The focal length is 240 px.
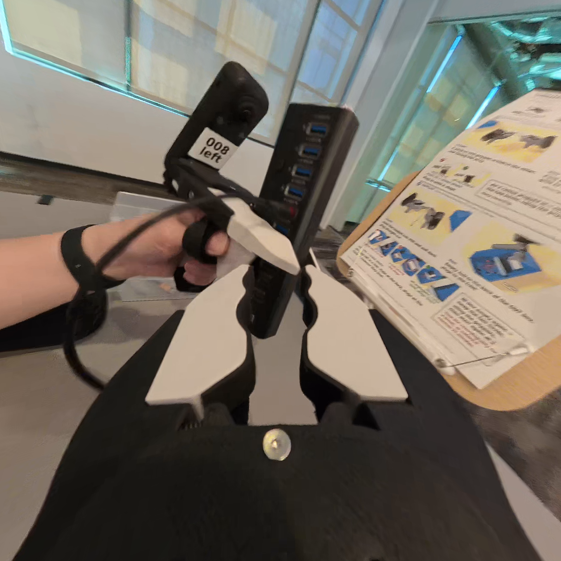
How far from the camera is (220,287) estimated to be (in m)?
0.11

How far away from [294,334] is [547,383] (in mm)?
333

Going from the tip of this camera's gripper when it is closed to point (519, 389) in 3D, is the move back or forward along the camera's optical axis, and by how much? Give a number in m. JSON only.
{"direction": "forward", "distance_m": 0.124}

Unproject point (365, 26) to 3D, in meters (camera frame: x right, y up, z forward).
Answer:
(0.939, 2.796, 2.587)

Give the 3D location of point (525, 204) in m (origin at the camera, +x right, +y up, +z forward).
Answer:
(0.320, 0.099, 0.308)

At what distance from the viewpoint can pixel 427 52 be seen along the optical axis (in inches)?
103.87

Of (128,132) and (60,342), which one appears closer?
(60,342)

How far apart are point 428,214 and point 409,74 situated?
11.669ft

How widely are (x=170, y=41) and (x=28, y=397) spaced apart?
9.316 ft

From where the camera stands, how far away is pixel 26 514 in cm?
18.9

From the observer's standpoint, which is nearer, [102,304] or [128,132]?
[102,304]

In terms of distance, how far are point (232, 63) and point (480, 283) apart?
0.37 meters

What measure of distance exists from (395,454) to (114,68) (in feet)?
9.67

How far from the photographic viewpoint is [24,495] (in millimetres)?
196

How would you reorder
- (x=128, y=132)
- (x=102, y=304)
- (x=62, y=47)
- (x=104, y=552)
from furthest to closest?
1. (x=128, y=132)
2. (x=62, y=47)
3. (x=102, y=304)
4. (x=104, y=552)

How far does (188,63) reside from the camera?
2.12 meters

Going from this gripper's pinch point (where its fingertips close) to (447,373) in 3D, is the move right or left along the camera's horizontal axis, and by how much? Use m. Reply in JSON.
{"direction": "right", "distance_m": 0.222}

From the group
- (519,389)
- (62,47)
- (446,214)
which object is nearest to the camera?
(519,389)

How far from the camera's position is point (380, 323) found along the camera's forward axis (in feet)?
0.29

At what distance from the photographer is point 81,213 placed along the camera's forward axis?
1.714ft

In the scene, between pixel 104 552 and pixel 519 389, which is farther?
pixel 519 389

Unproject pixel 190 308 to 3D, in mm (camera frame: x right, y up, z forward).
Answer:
(-36, -11, 95)

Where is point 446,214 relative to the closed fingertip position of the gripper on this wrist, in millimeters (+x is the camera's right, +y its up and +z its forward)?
(260, 96, 220)

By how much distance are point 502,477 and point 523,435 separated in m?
1.80

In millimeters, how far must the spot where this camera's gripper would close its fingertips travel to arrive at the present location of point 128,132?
2858

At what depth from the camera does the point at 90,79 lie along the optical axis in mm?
1915

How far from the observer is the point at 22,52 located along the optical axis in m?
1.69
